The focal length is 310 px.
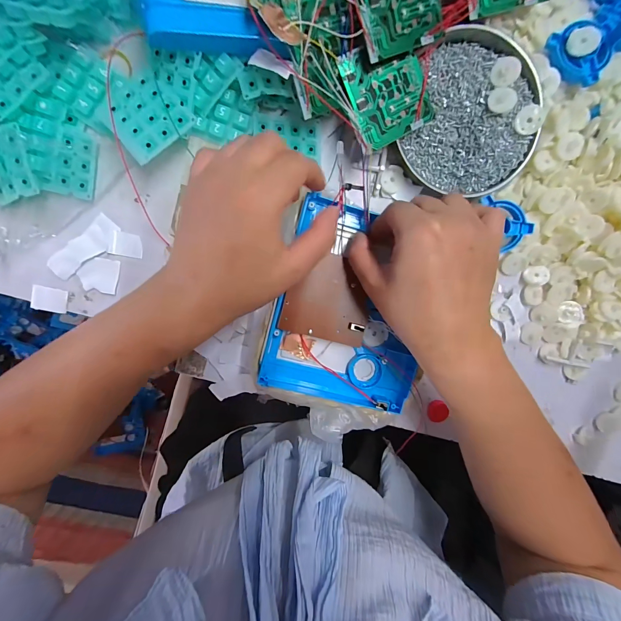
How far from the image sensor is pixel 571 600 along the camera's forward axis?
20.7 cm

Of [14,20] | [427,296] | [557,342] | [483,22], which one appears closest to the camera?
[427,296]

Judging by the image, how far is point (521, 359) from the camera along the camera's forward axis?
33.4cm

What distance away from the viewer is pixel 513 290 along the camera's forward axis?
31.9cm

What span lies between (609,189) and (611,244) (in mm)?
51

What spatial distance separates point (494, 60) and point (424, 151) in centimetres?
9.2

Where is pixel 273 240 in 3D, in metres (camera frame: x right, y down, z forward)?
(-0.022, -0.042, 0.184)

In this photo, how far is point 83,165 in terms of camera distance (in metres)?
0.248

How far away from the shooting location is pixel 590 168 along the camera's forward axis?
0.928ft

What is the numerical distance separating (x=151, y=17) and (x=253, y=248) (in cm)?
17.2

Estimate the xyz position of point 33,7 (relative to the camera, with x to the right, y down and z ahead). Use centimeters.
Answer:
(-18.6, -20.3, 20.6)

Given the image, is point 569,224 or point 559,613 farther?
point 569,224

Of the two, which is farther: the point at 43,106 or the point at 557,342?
the point at 557,342

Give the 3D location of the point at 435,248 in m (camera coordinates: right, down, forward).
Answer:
(0.076, -0.038, 0.187)

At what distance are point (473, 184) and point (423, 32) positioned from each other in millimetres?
127

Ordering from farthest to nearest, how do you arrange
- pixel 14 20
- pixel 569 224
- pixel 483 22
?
1. pixel 569 224
2. pixel 483 22
3. pixel 14 20

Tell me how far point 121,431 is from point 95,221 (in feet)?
2.817

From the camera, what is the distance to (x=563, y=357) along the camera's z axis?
32.7cm

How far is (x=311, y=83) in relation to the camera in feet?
0.766

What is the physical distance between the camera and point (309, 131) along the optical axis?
27.4 centimetres

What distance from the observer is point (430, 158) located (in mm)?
291

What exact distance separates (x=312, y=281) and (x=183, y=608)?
0.704 feet

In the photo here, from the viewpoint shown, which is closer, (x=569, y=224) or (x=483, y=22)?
(x=483, y=22)
